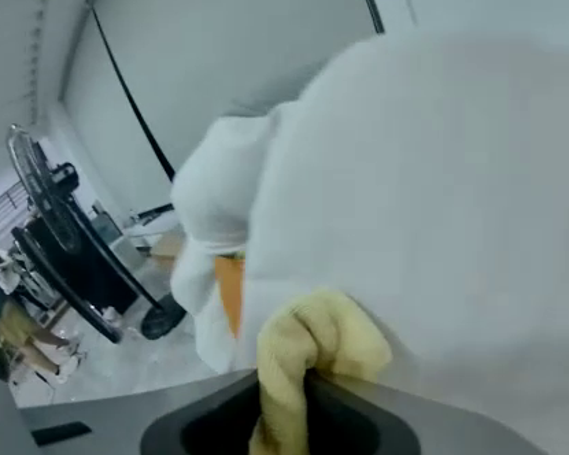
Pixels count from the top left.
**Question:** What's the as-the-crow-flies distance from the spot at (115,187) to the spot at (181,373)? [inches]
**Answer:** 104.6 in

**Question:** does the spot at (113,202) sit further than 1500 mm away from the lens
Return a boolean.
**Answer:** True

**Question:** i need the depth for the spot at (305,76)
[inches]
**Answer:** 10.4 in

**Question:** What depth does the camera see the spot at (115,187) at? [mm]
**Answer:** 2344 mm

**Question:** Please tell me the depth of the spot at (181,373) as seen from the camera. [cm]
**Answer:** 79.1 cm

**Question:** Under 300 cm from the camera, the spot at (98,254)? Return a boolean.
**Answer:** True

